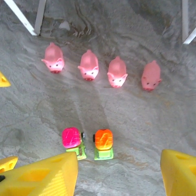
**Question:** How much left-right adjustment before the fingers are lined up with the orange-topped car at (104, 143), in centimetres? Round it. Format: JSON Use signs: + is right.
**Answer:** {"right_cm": -2}

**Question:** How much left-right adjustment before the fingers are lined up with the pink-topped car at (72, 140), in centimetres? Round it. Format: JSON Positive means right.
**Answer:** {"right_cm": -7}

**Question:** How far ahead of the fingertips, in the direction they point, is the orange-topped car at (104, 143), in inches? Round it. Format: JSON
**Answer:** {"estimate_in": 4}

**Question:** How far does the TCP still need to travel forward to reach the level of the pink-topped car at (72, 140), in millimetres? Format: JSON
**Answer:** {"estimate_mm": 113}

